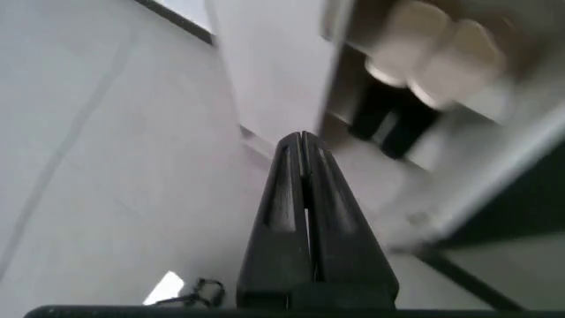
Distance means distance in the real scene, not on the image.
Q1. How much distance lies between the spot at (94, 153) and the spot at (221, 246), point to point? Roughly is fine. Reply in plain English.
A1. My estimate is 64 cm.

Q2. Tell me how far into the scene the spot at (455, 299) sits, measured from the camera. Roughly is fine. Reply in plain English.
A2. Roughly 91 cm.

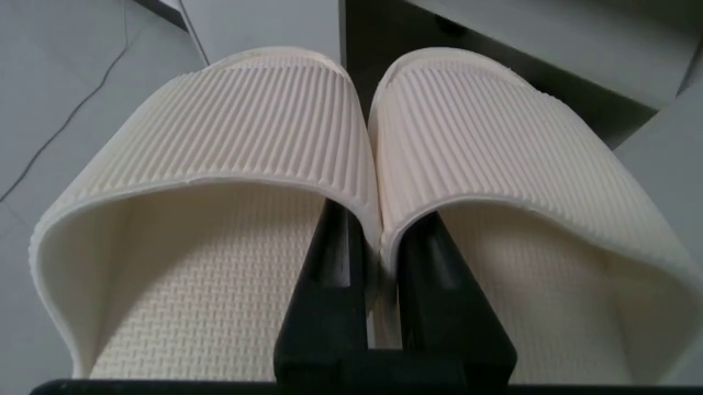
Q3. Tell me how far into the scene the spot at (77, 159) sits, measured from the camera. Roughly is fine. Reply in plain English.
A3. Roughly 103 cm.

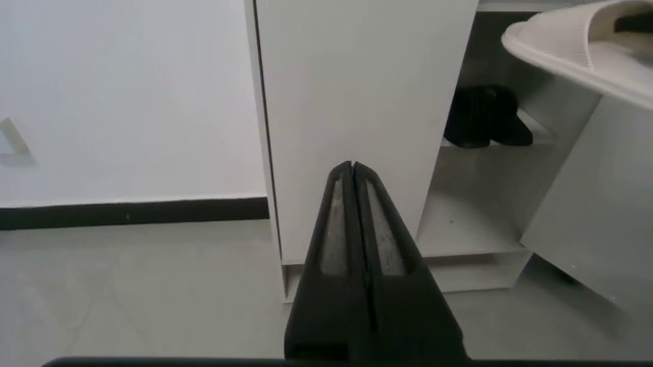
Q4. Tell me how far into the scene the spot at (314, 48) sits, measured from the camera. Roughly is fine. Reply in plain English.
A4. Roughly 38 cm.

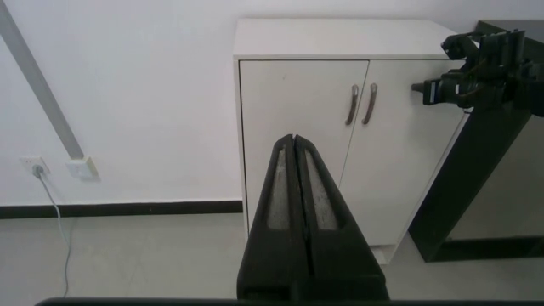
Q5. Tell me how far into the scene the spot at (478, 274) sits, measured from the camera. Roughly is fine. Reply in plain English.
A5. Roughly 107 cm.

